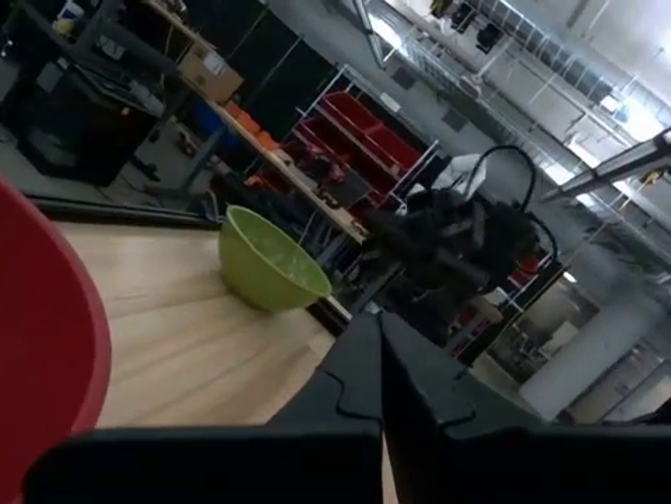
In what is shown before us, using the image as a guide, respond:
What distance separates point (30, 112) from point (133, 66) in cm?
140.1

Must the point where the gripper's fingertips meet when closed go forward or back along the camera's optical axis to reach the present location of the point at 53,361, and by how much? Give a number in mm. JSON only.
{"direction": "forward", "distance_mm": 104}

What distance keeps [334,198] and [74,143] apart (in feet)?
5.953

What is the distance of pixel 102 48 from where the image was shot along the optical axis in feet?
12.176

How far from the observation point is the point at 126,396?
0.345 m

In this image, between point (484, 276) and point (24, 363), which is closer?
point (24, 363)

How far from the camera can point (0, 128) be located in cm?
268.5

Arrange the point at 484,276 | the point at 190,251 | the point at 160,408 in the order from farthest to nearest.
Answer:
1. the point at 190,251
2. the point at 484,276
3. the point at 160,408

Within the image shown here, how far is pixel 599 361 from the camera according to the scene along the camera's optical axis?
4.907 metres

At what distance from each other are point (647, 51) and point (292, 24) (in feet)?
11.793

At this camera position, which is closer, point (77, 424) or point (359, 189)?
point (77, 424)

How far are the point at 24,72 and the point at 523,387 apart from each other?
5262 mm

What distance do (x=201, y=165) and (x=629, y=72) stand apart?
3.568 meters

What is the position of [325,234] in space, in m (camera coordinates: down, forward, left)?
(-0.137, 3.597, 0.080)

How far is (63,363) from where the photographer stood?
209 millimetres

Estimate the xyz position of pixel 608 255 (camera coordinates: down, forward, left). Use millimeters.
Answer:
(40, 5019, -3086)

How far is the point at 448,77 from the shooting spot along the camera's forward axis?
4732 millimetres

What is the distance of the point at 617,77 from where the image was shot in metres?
3.529

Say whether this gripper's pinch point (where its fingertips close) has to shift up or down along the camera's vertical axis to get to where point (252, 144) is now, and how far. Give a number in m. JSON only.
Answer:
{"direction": "up", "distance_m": 0.789}

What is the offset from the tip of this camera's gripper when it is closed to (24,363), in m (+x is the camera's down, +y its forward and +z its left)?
(0.035, 0.113, 0.165)

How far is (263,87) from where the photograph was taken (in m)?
5.006

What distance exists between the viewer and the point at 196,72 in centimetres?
339.6

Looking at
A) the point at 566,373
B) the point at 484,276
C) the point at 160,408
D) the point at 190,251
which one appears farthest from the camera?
the point at 566,373

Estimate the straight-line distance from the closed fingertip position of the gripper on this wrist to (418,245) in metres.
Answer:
0.418

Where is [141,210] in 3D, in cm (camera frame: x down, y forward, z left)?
(-5.6, 61.7, 26.2)

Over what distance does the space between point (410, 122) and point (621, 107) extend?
1999mm
